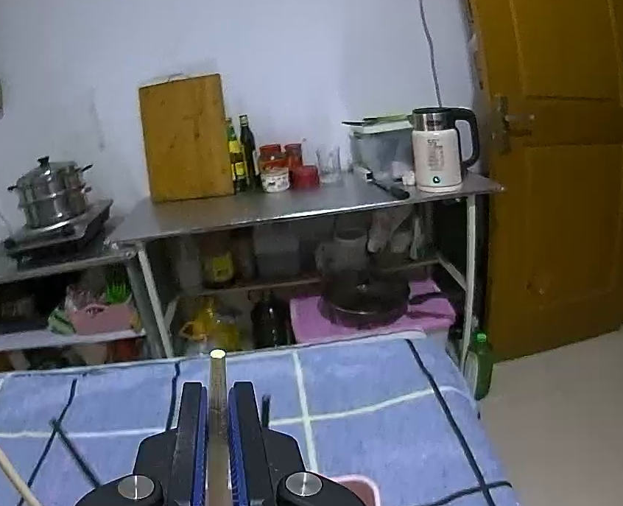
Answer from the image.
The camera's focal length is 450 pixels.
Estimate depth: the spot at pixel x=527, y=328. Approximately 162.2 centimeters.
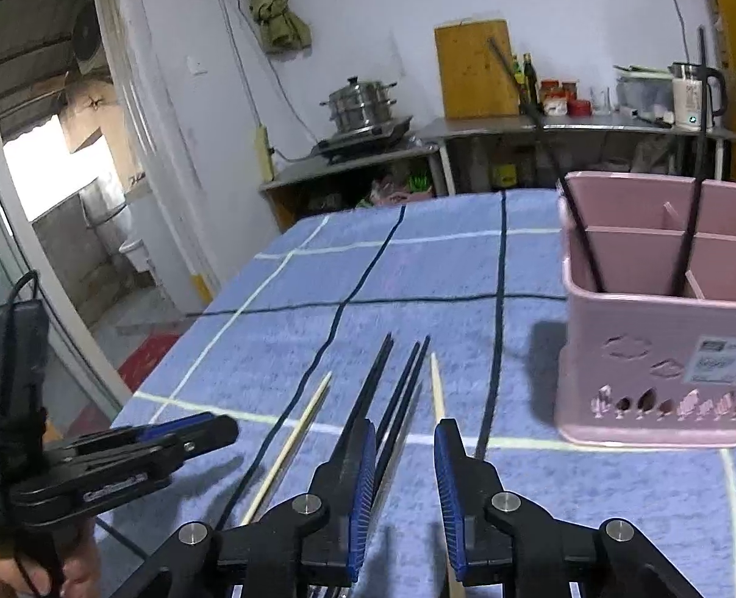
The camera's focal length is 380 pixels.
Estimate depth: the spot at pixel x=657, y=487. Approximately 14.6 centimeters.
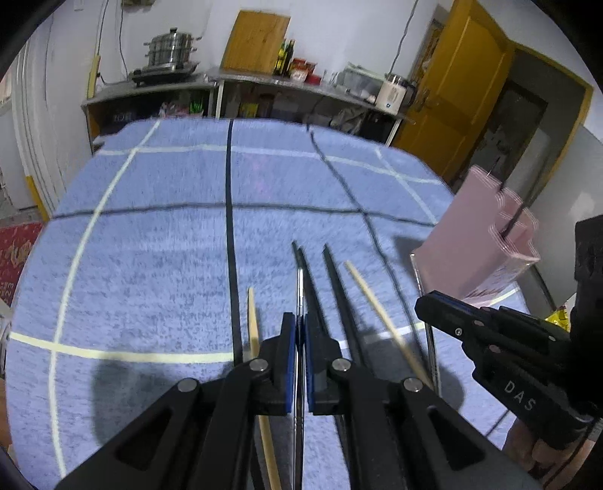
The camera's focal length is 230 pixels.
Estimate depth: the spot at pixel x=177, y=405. Approximately 5.5 centimeters.
